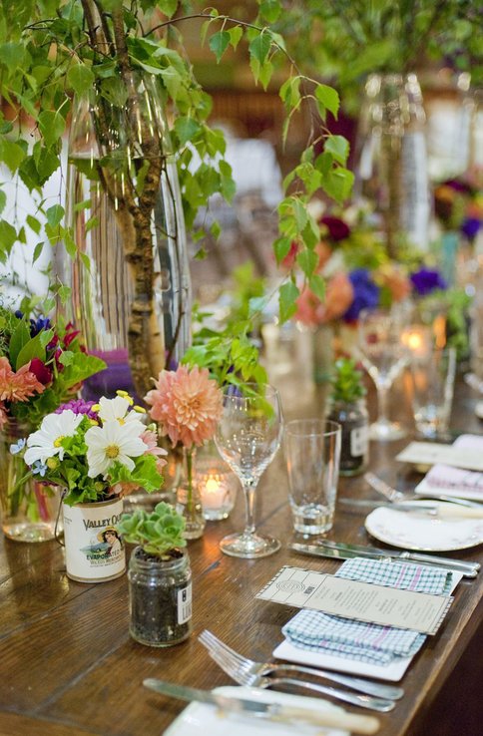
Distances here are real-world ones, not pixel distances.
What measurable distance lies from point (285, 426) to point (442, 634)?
449 millimetres

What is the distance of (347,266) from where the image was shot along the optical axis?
2.55 meters

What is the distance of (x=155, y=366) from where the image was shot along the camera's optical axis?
1.45 meters

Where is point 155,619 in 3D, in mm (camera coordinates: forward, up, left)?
(1059, -269, 92)

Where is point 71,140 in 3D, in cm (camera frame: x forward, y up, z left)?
(140, 32, 24)

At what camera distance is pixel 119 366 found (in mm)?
1449

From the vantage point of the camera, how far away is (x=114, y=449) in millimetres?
1169

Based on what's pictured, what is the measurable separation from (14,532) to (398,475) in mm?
646

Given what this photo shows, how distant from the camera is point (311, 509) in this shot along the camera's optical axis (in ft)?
4.60

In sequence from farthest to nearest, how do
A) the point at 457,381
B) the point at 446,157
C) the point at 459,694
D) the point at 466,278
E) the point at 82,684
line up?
the point at 446,157
the point at 466,278
the point at 457,381
the point at 459,694
the point at 82,684

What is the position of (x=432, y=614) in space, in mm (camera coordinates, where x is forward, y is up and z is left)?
(1084, -270, -209)

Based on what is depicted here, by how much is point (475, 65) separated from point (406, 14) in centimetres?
36

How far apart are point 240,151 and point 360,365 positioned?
262 inches

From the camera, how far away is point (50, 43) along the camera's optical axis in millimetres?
1290

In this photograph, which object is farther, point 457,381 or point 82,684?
point 457,381

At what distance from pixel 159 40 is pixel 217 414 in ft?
1.96

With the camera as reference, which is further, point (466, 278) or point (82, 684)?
point (466, 278)

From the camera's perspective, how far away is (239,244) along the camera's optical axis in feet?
21.2

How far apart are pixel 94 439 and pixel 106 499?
93mm

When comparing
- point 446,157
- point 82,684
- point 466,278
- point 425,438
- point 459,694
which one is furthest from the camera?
point 446,157

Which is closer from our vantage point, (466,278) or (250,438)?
(250,438)

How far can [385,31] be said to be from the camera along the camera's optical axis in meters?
2.60

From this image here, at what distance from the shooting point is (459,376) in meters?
2.43
